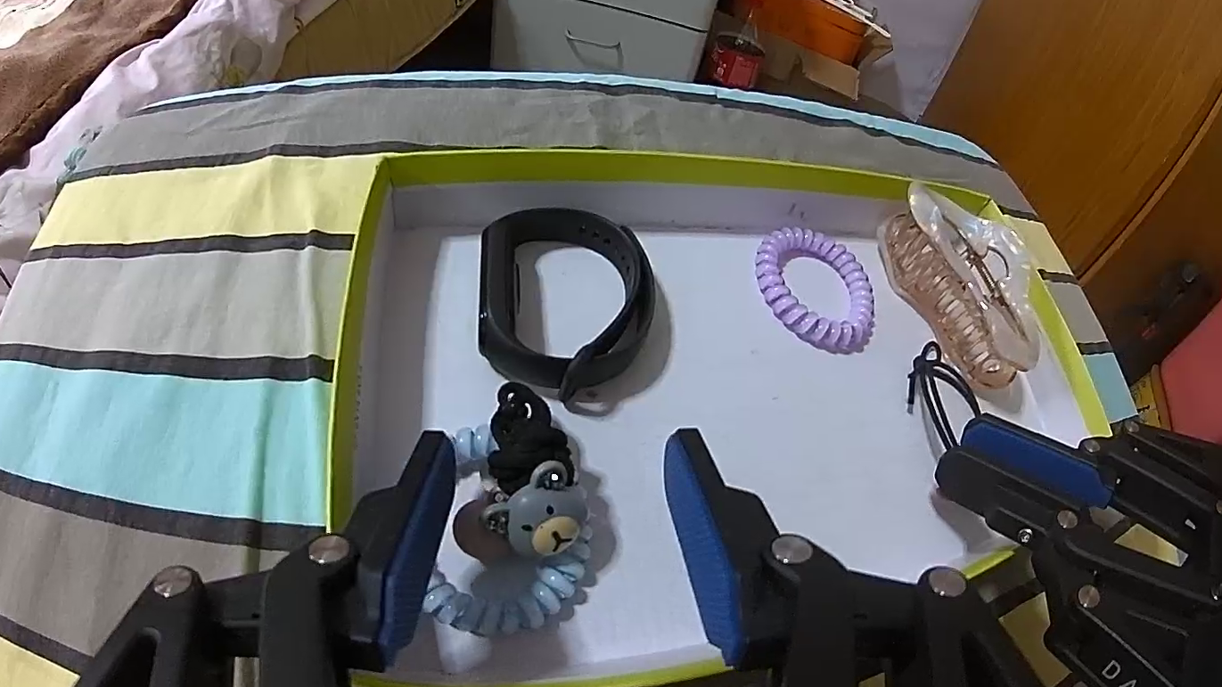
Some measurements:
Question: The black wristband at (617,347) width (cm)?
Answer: Something like 5.1 cm.

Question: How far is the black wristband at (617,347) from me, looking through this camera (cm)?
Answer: Somewhere near 15.3 cm.

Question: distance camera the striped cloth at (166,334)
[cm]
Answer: It's roughly 15.3 cm from the lens.

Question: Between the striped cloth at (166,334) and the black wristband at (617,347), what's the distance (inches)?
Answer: It's about 5.9 in.

